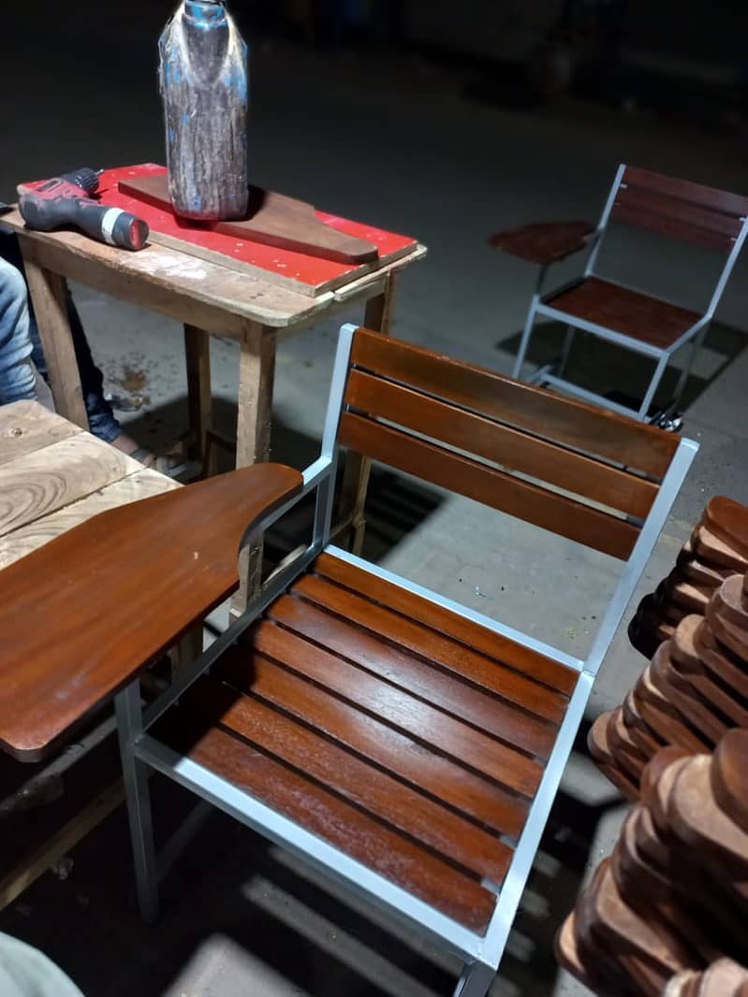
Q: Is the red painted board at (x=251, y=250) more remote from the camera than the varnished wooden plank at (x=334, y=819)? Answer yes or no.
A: yes
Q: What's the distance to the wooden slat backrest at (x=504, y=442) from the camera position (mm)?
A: 1320 mm
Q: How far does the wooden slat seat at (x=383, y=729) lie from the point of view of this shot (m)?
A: 1.243 m
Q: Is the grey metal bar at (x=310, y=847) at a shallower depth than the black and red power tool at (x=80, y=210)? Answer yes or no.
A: yes
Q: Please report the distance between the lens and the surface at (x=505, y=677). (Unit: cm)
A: 132.4 cm
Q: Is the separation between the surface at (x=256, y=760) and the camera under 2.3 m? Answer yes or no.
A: yes
